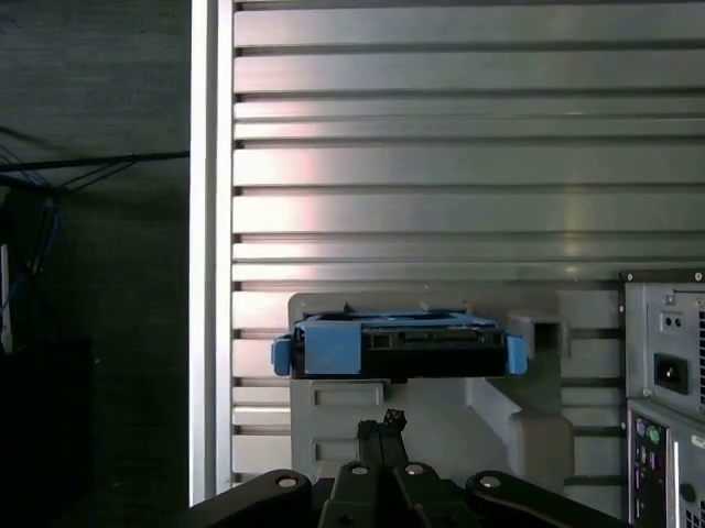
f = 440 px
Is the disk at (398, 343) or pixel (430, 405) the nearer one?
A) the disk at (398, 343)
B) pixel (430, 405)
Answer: A) the disk at (398, 343)
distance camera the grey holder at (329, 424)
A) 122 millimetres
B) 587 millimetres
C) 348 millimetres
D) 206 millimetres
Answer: C) 348 millimetres
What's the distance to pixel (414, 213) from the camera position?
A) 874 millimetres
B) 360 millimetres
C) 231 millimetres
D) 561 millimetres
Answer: B) 360 millimetres
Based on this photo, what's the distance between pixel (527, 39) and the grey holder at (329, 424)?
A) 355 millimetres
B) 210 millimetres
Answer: A) 355 millimetres
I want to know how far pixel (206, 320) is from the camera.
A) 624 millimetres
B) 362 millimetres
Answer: B) 362 millimetres
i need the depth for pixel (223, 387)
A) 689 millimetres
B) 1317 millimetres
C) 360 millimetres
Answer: C) 360 millimetres
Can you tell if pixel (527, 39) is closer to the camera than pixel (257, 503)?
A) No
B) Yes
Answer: A) No
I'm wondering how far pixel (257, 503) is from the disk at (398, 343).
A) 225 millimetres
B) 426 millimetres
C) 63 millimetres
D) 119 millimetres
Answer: D) 119 millimetres
